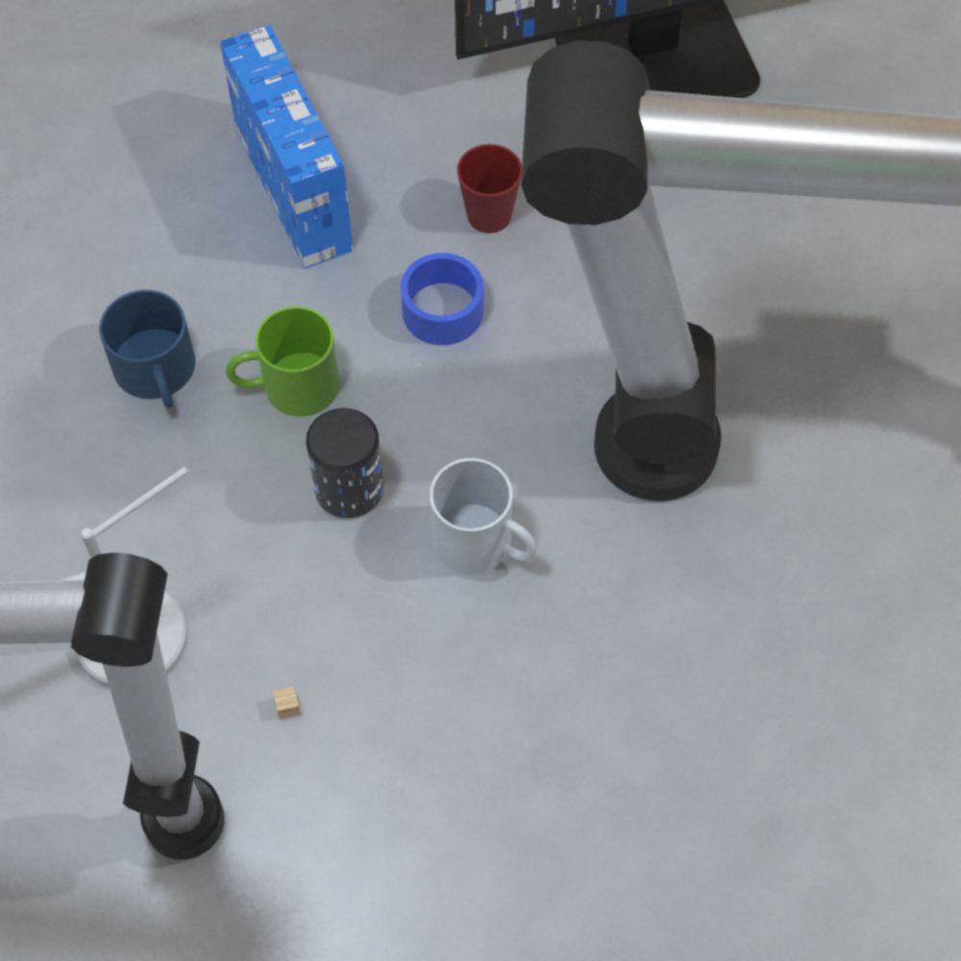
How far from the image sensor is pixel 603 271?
61.83 inches

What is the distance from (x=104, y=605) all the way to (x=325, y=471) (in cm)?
56.0

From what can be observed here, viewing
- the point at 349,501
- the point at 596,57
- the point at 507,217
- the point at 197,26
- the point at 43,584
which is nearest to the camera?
the point at 43,584

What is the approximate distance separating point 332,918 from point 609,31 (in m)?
1.130

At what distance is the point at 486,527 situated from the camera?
175.8cm

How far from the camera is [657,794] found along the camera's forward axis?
1.730 m

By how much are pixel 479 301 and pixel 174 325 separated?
0.337 metres

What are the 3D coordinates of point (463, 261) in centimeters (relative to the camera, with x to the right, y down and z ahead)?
(-1.9, -24.2, 197.2)

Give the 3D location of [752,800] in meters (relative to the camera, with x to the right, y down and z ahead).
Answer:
(0.264, 0.310, 1.727)

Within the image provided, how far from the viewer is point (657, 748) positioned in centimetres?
175.2

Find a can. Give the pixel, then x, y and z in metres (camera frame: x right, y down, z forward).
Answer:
(345, 462), at (-0.135, -0.018, 1.780)

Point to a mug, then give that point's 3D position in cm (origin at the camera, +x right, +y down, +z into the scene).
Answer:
(293, 349), at (-20.6, -14.4, 195.8)

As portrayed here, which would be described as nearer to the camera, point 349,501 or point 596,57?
point 596,57

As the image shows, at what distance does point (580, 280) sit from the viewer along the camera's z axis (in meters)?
2.019

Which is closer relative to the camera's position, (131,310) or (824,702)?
(824,702)

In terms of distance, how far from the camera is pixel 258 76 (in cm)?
195.8

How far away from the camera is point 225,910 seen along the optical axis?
5.498ft

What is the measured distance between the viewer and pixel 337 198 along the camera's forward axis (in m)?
1.944

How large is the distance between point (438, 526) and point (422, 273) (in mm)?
346
